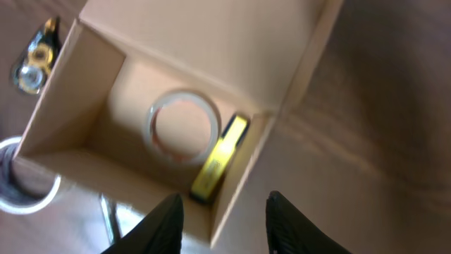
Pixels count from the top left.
* **the yellow highlighter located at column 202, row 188 left/right of gripper:** left
* **end effector to the box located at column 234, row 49 axial:** 14.1 centimetres
* **lateral and vertical end effector move to the box:** 0.9 centimetres to the right, 4.8 centimetres up
